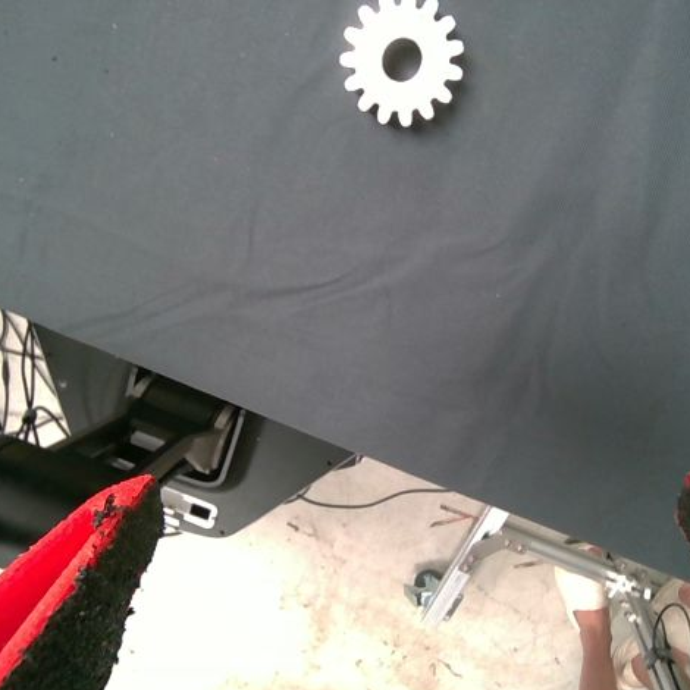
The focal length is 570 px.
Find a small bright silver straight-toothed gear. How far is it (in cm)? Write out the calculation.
Position in the image: (398, 21)
Edges: (341, 63), (451, 63)
Span in pixels = 451 - 341 = 110 px
Actual span ≈ 4.5 cm
Distance = focal length × actual span / span in pixels = 570 × 4.5 / 110 = 23.3 cm
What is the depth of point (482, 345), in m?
0.294
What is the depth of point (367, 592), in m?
1.384
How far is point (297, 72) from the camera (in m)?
0.257
